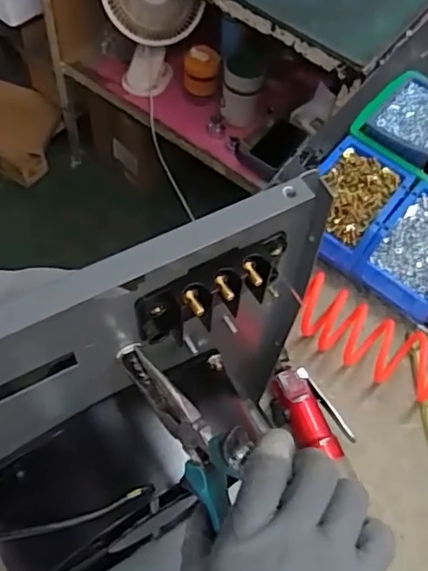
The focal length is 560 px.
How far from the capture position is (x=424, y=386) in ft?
1.983

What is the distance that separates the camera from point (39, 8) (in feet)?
4.300

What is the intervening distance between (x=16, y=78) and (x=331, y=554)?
1610mm

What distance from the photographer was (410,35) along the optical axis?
937mm

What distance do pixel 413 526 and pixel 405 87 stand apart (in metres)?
0.562

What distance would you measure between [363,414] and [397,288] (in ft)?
0.503

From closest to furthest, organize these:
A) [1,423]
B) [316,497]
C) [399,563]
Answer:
[316,497] < [1,423] < [399,563]

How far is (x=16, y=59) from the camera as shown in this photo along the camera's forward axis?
1563 mm

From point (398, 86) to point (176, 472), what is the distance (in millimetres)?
635

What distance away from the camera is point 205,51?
126.3 centimetres

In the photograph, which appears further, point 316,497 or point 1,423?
point 1,423

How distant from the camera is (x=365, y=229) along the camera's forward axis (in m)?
0.657

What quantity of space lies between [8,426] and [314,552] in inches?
7.44

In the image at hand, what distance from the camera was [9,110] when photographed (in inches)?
62.08

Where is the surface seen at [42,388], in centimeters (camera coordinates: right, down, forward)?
(-9.4, 5.7, 32.1)

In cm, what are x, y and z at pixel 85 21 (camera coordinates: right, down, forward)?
(-28.9, -60.2, 129.0)

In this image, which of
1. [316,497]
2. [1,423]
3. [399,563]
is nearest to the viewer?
[316,497]

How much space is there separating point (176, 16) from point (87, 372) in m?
1.040

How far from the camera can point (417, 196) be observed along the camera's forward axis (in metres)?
0.683

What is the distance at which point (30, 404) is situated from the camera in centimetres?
33.3

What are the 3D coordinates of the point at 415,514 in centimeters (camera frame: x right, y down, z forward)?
(20.8, 23.4, 56.3)

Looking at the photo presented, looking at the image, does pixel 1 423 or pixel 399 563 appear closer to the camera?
pixel 1 423
